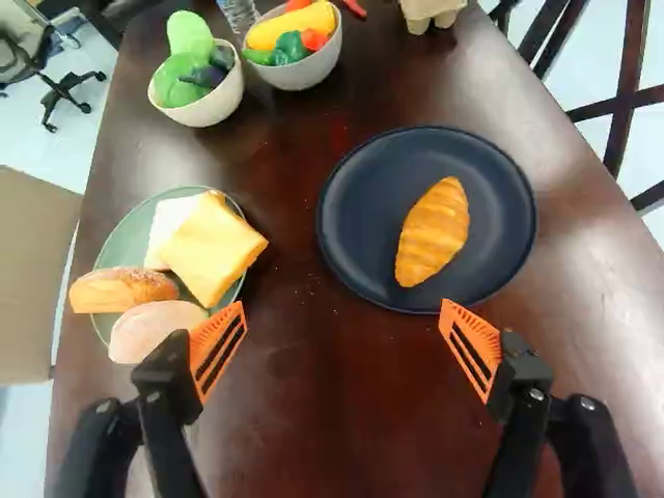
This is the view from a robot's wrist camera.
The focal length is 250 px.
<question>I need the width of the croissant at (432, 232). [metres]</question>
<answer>Approx. 0.068 m.</answer>
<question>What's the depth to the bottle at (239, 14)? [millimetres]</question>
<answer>Approx. 426 mm.</answer>
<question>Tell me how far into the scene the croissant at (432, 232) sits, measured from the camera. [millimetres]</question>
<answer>Approx. 262 mm.</answer>
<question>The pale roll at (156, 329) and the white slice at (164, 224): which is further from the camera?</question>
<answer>The white slice.</answer>
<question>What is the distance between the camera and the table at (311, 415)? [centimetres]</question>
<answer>Approx. 26.9 cm.</answer>
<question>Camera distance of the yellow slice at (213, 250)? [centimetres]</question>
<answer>Approx. 31.4 cm.</answer>
